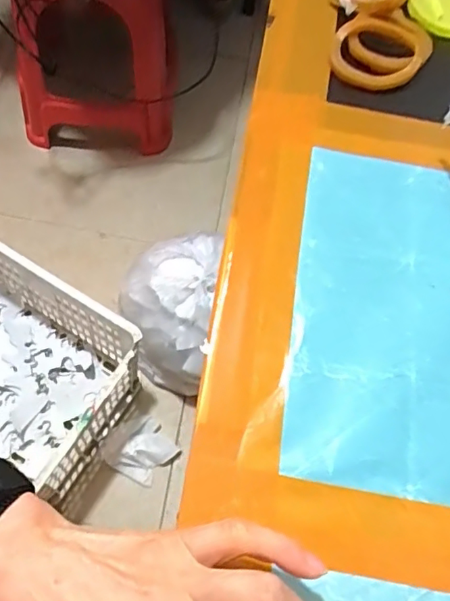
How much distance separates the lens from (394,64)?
0.419m

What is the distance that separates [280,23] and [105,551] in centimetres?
39.5

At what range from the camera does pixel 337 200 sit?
0.371 meters

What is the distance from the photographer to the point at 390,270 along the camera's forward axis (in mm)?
351

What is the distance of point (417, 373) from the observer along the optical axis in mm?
319

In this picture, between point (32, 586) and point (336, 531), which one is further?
point (336, 531)

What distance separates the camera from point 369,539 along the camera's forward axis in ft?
0.922

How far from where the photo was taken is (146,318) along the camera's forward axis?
3.106 feet

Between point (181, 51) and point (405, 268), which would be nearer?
point (405, 268)

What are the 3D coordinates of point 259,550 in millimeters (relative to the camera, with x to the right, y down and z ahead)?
(15, 111, 235)

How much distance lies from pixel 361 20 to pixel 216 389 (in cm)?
30.8

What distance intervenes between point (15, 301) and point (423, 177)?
2.830ft

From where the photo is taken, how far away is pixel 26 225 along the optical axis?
1.169 m

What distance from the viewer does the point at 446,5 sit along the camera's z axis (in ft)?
1.487

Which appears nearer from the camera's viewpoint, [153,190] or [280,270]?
[280,270]

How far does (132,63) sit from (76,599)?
3.380ft

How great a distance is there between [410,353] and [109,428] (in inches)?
30.57

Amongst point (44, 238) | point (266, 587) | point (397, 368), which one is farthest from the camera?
point (44, 238)

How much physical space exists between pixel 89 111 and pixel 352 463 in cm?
104.7

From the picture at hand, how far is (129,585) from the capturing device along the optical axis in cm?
22.1

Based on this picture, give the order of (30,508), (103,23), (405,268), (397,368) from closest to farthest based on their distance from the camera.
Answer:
(30,508)
(397,368)
(405,268)
(103,23)

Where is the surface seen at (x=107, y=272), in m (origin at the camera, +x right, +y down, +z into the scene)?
(-0.248, -0.056, 1.117)

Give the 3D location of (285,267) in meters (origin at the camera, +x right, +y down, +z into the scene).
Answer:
(0.036, -0.020, 0.344)
